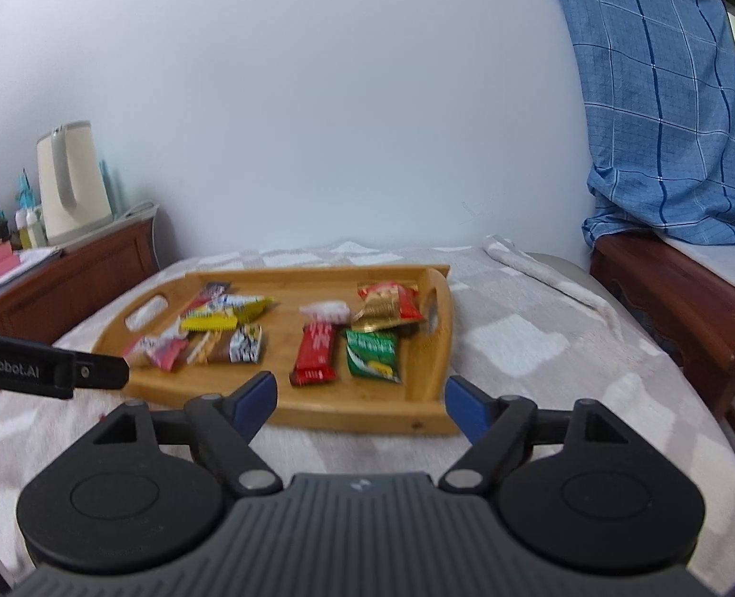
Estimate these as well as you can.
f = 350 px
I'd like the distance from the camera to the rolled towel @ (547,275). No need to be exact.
The rolled towel @ (547,275) sits about 0.43 metres away.

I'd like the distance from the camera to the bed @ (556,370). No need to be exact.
The bed @ (556,370) sits about 0.27 metres away.

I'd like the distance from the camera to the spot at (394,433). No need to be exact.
The spot at (394,433) sits about 0.22 metres away.

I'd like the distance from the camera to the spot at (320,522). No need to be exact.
The spot at (320,522) sits about 0.05 metres away.

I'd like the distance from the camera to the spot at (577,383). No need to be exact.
The spot at (577,383) sits about 0.25 metres away.

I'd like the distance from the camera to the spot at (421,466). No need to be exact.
The spot at (421,466) sits about 0.20 metres away.

